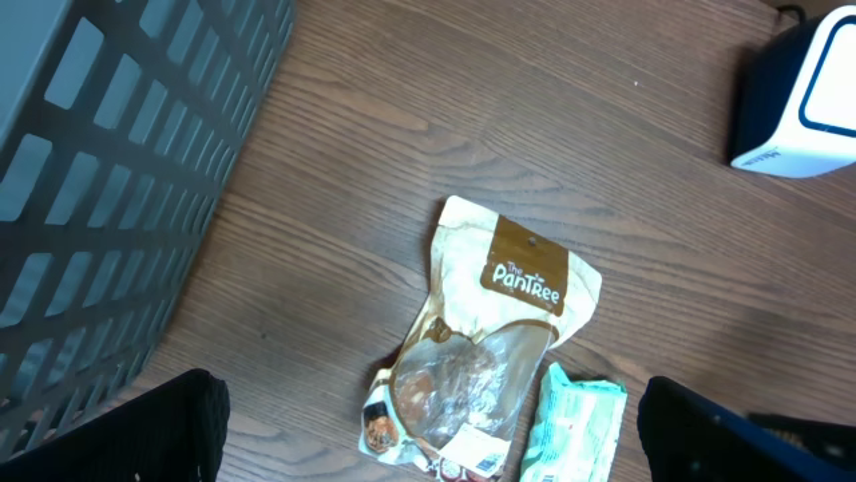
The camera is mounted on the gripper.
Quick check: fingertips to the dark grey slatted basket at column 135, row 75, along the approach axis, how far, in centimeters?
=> 10.4 cm.
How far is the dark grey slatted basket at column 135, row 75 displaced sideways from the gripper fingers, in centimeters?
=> Left: 11.2 cm.
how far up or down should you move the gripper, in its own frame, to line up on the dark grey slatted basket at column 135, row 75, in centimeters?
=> Up: 5.7 cm.
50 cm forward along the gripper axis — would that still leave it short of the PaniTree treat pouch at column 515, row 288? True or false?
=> False.
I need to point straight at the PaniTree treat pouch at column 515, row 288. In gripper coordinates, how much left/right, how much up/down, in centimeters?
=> Right: 6.5 cm and down: 10.5 cm.
